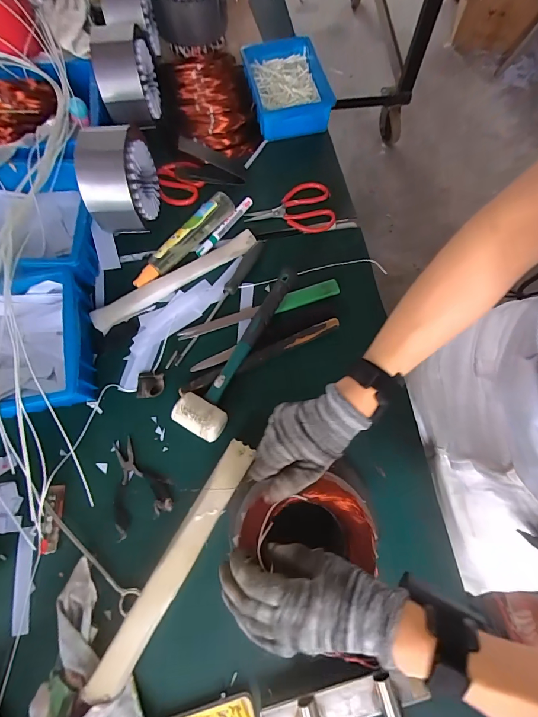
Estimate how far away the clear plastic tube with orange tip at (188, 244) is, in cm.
58.3
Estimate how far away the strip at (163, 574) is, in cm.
44.4
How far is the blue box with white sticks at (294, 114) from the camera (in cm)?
67.1
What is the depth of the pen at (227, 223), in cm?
60.4
